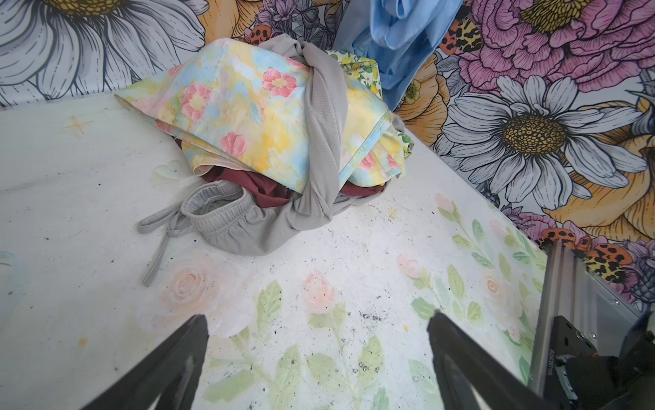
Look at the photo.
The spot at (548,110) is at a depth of 18 inches.
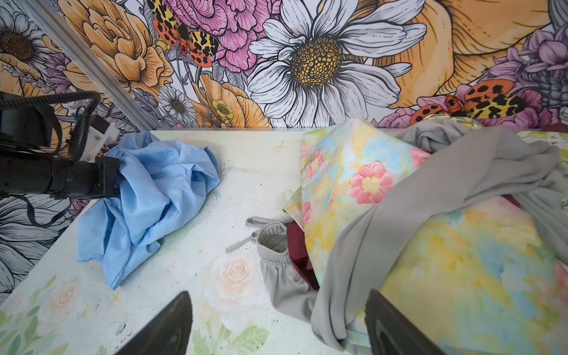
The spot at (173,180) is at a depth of 16 inches.
